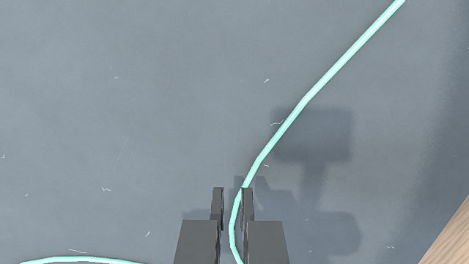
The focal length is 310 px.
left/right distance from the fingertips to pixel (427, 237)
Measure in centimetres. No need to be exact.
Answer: 15 cm to the right or so.
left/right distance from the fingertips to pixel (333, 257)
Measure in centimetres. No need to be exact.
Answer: 8 cm to the right or so.
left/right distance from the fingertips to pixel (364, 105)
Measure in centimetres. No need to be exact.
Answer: 8 cm to the right or so.
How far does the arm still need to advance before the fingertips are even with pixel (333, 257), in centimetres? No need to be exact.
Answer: Pixel (333, 257) is 4 cm ahead.
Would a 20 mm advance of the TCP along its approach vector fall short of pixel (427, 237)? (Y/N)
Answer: Y.
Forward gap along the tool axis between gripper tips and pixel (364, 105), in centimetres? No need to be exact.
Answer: That'd be 4 cm.
